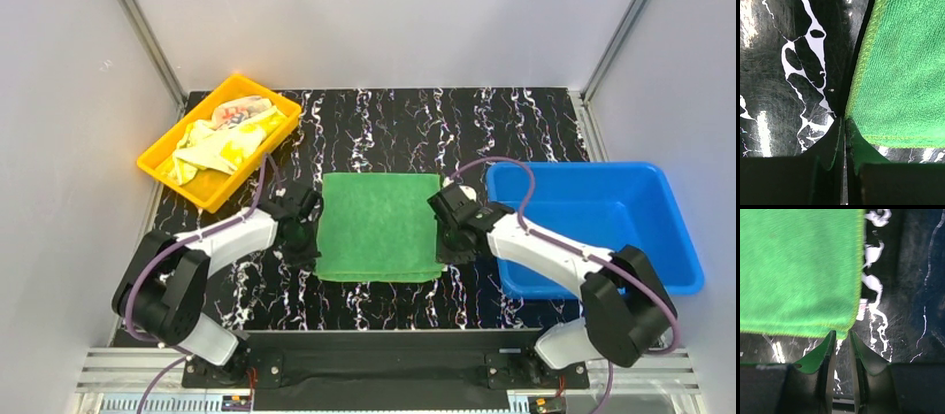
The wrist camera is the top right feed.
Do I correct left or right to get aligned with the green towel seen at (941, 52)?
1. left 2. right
2.
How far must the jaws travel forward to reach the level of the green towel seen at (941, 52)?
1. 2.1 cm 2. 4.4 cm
1.
